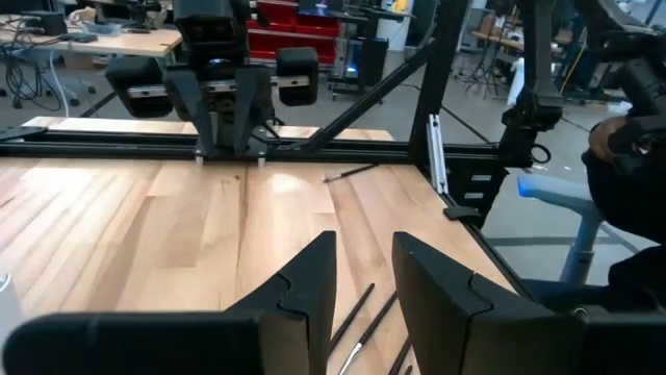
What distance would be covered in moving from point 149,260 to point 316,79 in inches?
10.96

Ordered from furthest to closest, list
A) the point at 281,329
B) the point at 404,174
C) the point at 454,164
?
the point at 454,164 > the point at 404,174 > the point at 281,329

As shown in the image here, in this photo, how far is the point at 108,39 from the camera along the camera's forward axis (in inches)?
68.09

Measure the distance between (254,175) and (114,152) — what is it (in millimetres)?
242

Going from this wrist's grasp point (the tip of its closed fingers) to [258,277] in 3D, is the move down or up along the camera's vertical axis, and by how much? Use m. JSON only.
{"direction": "down", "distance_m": 0.080}

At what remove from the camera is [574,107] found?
14.758 feet

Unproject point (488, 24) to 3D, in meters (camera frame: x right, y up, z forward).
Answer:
(2.259, 2.454, 4.940)

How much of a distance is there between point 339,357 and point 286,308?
284 mm

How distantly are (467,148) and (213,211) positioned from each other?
55.6cm

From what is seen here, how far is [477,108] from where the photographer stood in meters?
4.309

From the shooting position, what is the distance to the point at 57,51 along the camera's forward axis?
5.075 ft

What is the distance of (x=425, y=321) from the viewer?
0.255ft

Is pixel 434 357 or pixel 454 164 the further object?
pixel 454 164

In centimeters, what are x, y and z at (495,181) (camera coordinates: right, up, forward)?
(35.3, 2.0, 74.1)

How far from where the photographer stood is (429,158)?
66.2 centimetres

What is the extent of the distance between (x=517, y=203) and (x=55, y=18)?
2830 millimetres

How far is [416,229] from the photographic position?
49.9 cm

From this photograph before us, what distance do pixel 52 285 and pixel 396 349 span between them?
354 millimetres

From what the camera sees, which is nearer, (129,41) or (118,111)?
(129,41)

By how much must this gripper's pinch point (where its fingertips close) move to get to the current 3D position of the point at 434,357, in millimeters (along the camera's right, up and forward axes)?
(12, -18, -36)

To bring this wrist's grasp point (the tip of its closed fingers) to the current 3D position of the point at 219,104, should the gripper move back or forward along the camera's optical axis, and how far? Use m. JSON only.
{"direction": "forward", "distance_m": 0.235}

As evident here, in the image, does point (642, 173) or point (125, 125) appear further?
point (125, 125)

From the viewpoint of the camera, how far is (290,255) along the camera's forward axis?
0.421 meters

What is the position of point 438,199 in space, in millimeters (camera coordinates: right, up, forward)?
(178, -15, 584)

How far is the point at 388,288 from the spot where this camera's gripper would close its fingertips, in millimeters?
303

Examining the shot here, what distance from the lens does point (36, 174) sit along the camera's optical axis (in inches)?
19.97

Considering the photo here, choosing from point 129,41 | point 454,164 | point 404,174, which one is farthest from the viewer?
point 129,41
